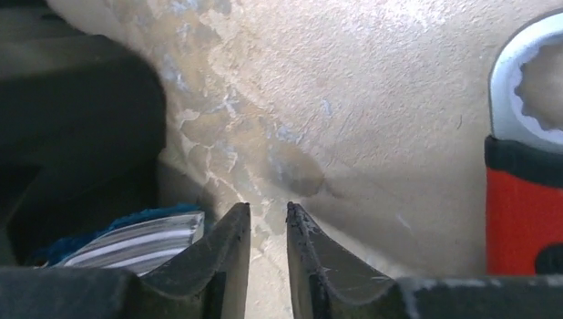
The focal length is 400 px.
depth of pixel (213, 261)
I need it in centimeters. Answer in a sentence.
=> The depth of pixel (213, 261) is 8.7 centimetres.
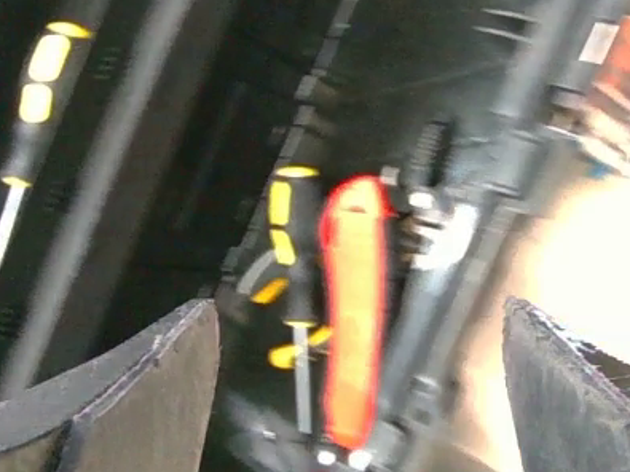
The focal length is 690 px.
depth of pixel (439, 224)
I need it in centimeters. Answer in a sentence.
=> The depth of pixel (439, 224) is 34.7 centimetres.
